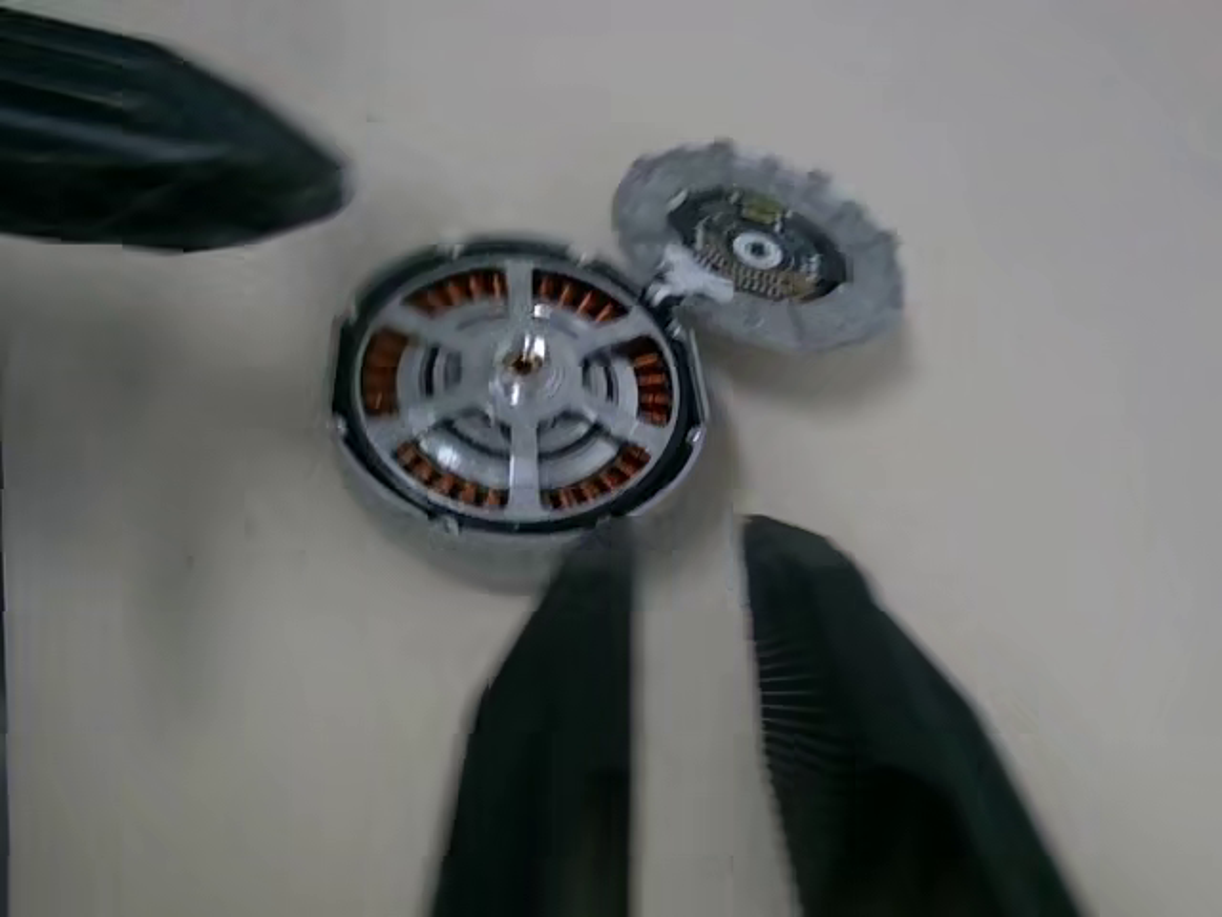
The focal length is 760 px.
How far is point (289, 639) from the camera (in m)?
0.17
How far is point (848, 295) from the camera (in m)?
0.23
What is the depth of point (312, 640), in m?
0.17
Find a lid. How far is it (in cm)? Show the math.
Pixel: (778, 262)
Edge pixels: (613, 202), (900, 295)
Apparent size = sqrt((900 - 613)^2 + (295 - 202)^2) = 302 px
True size: about 9.2 cm
Distance from the camera = focal length * true size / apparent size = 760 * 9.2 / 302 = 23.2 cm
